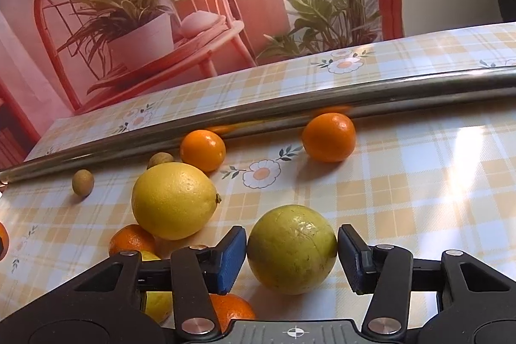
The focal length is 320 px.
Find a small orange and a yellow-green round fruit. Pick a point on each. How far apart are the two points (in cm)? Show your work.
Small orange: at (328, 138), depth ≈ 22.1 cm
Yellow-green round fruit: at (290, 244), depth ≈ 12.8 cm
Offset in the image plane ≈ 5.6 cm
Depth offset = 22.1 - 12.8 = 9.3 cm
Total distance = √(offset in the image plane² + depth offset²) = √(5.6² + 9.3²) = 10.9 cm
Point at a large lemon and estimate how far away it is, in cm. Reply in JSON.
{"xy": [175, 198], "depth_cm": 19.3}
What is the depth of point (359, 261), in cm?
10.1
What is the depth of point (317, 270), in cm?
13.0
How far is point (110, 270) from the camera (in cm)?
7.7
